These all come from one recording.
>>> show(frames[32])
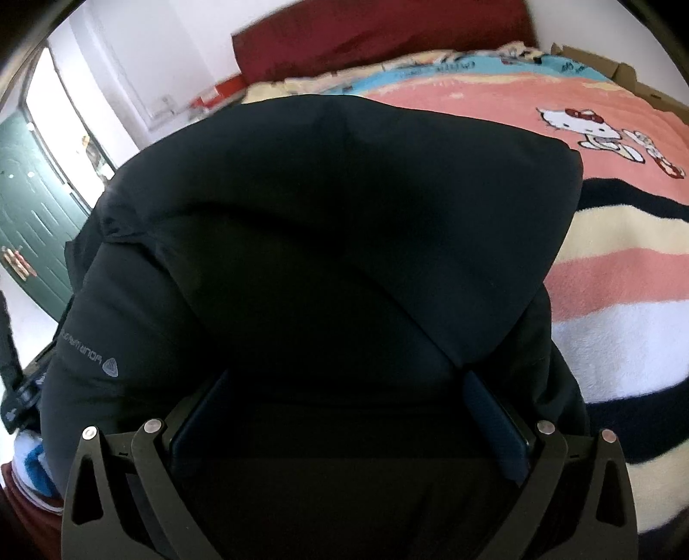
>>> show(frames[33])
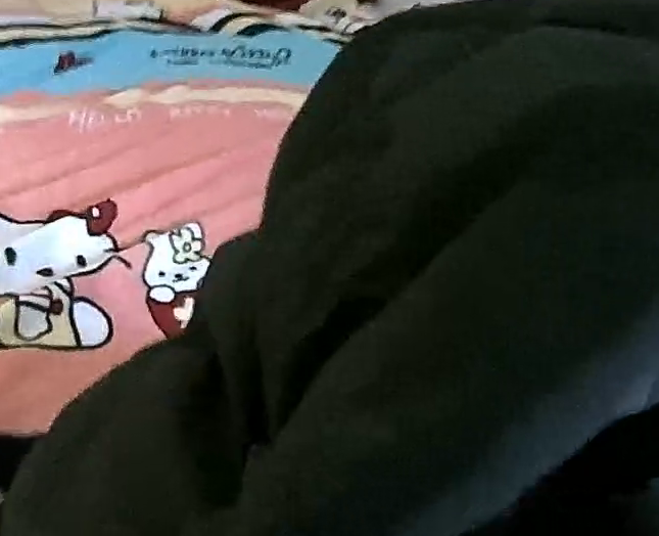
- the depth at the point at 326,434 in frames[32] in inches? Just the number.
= 3.7
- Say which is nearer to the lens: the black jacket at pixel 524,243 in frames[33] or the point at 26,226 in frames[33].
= black jacket at pixel 524,243 in frames[33]
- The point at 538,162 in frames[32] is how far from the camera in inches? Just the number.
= 3.0
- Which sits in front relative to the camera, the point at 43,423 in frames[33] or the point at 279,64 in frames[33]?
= point at 43,423 in frames[33]
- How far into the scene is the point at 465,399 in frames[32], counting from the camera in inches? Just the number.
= 3.9
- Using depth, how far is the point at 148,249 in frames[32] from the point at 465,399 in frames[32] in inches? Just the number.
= 6.3
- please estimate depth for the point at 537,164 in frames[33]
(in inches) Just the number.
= 3.3
